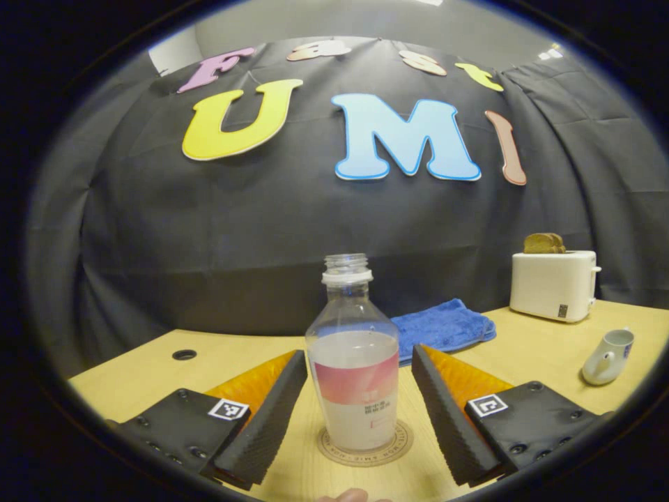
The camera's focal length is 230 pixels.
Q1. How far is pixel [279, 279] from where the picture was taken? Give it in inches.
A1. 18.1 inches

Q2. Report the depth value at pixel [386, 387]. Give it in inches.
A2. 4.5 inches

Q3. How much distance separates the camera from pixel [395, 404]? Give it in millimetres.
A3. 123 millimetres

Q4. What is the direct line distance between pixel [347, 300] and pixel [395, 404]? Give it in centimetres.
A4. 10.2 centimetres

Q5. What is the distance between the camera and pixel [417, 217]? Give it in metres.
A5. 0.457 metres

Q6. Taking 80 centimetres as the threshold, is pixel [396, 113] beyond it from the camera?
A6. no

